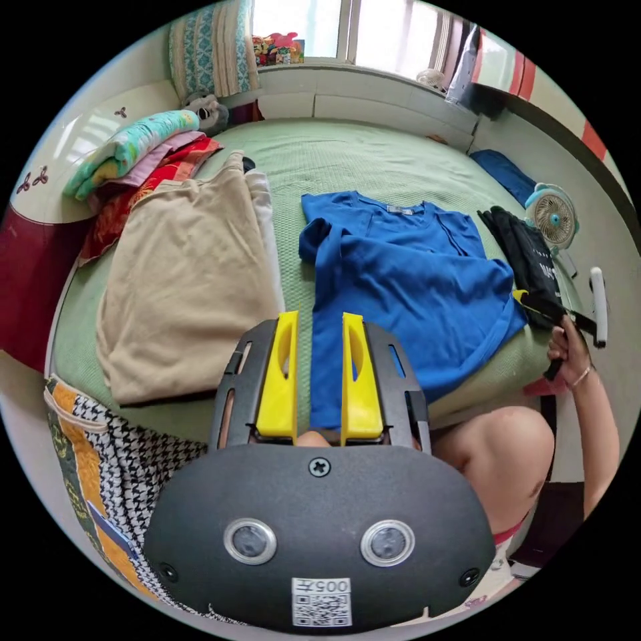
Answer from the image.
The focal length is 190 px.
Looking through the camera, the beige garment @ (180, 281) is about 200 mm away.
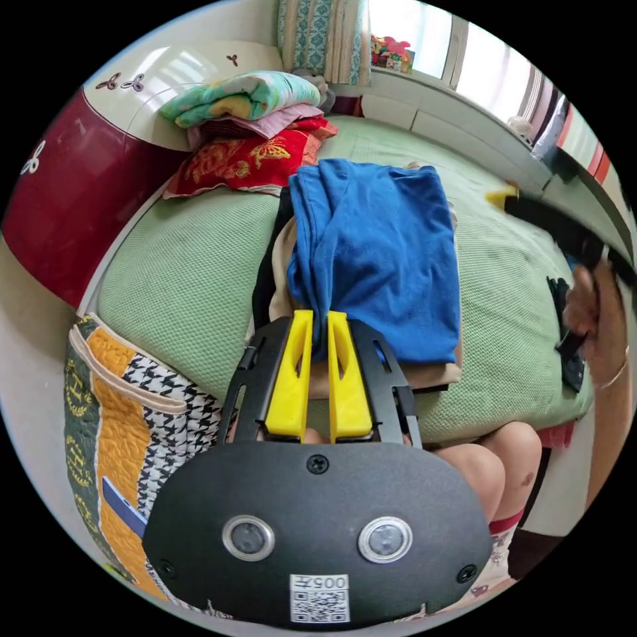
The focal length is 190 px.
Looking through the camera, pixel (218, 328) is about 267 mm away.
